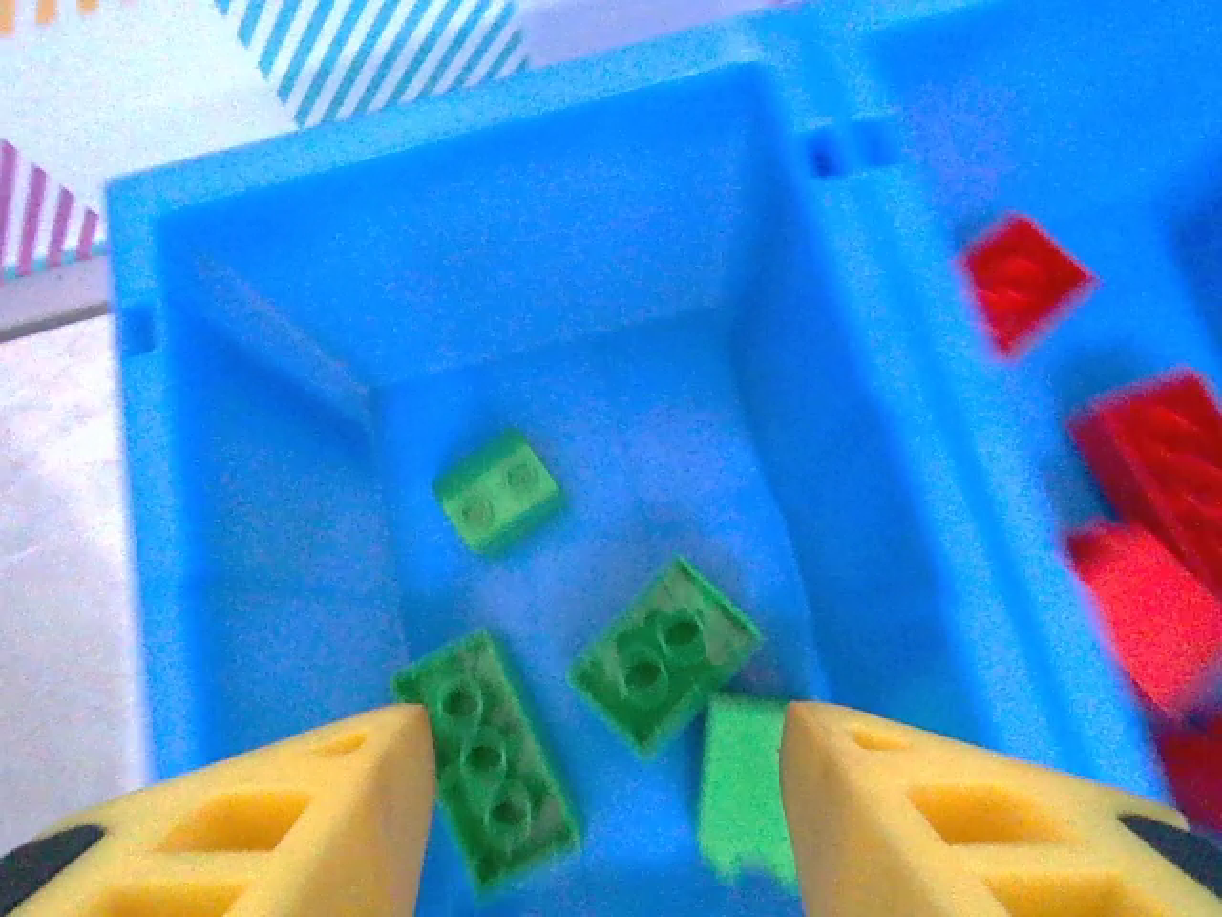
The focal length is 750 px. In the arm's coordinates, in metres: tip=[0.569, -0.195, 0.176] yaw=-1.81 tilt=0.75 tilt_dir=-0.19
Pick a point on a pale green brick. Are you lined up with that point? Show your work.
Pale green brick: pixel (745, 793)
Spot straight below the gripper: (628, 712)
Offset right in the image ≈ 0.030 m
Offset up in the image ≈ -0.021 m
Image right, in the arm's axes = (cos(yaw), sin(yaw)) = (cos(-1.81), sin(-1.81)) = (-0.237, -0.972)
Image up, in the arm's axes = (-sin(yaw), cos(yaw)) = (0.972, -0.237)
Move = offset right * image right + offset up * image up = 0.030 * (-0.237, -0.972) + (-0.021) * (0.972, -0.237) = (-0.028, -0.024) m
New position = tip + move = (0.569, -0.195) + (-0.028, -0.024) = (0.541, -0.219) m
Distance to move = sqrt((-0.028)^2 + (-0.024)^2) = 0.037 m
Lined up (within 0.02 m)? 0.037 >= 0.02, so no
